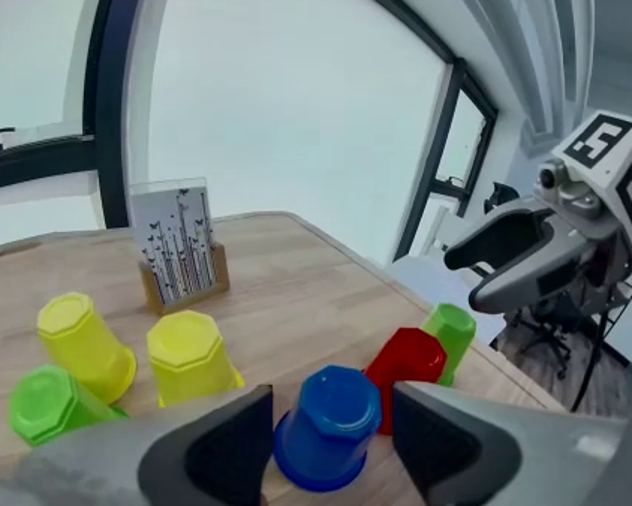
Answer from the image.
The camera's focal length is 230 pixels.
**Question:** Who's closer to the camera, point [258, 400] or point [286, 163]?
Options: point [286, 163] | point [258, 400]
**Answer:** point [258, 400]

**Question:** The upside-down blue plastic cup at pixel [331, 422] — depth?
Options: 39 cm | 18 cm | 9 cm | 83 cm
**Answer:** 9 cm

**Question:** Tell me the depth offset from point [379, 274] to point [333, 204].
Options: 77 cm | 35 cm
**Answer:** 77 cm

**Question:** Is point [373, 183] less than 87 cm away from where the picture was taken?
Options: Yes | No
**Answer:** No

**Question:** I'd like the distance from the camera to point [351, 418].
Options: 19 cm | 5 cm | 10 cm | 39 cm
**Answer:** 10 cm

